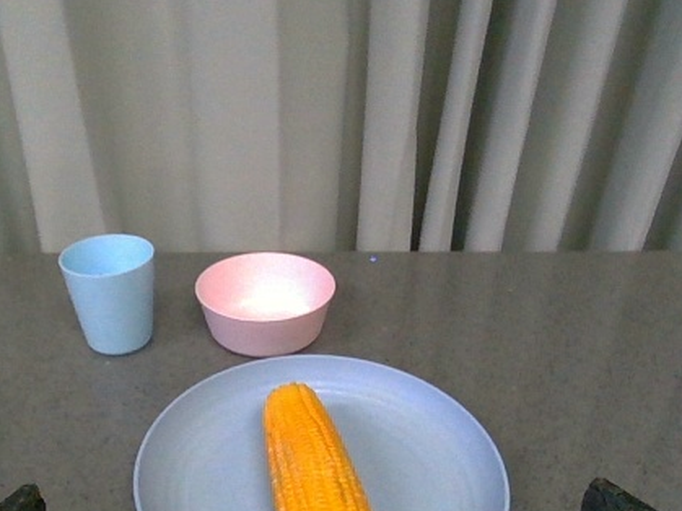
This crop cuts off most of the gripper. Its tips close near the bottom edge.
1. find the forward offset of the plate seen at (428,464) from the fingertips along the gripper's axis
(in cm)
Roughly 25.1 centimetres.
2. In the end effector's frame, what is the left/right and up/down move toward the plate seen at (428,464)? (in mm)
Move 102 millimetres right and 202 millimetres down.
